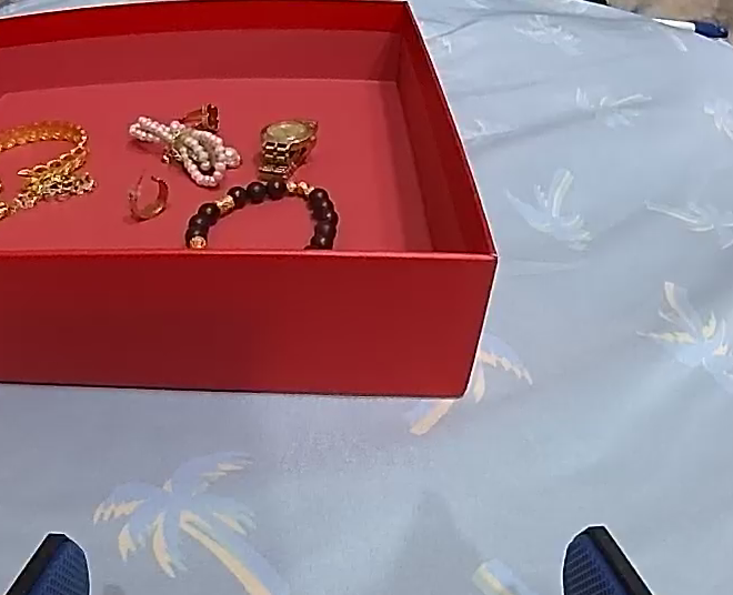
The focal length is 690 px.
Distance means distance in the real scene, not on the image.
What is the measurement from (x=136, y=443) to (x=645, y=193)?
25.2cm

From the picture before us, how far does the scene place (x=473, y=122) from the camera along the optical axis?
0.340 metres

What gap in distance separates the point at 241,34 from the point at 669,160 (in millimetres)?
237

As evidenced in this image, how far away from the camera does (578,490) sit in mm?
172

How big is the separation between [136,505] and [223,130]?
0.211m

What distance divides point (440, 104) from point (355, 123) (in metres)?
0.096

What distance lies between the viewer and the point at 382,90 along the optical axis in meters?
0.366

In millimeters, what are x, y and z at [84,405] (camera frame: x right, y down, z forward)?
(-81, 30, 184)

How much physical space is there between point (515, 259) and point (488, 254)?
93 millimetres

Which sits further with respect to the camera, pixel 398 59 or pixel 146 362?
pixel 398 59

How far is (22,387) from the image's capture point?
187 mm

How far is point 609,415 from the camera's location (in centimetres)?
19.3

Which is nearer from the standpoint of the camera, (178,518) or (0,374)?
(178,518)

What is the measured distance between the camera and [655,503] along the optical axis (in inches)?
6.66

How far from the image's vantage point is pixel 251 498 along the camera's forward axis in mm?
164

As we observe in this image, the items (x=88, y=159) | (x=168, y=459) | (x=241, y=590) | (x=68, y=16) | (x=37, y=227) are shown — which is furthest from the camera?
(x=68, y=16)

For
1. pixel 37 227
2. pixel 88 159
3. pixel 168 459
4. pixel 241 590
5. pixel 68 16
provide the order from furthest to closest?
pixel 68 16, pixel 88 159, pixel 37 227, pixel 168 459, pixel 241 590

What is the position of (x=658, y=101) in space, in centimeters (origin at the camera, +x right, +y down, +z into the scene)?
(16.8, -11.6, 36.2)

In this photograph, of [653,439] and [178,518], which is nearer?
[178,518]

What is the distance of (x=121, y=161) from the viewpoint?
296 mm

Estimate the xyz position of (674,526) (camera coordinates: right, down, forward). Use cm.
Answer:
(8.3, 5.9, 16.3)

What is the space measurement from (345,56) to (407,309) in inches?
9.33

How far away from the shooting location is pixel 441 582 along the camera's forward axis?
149 millimetres
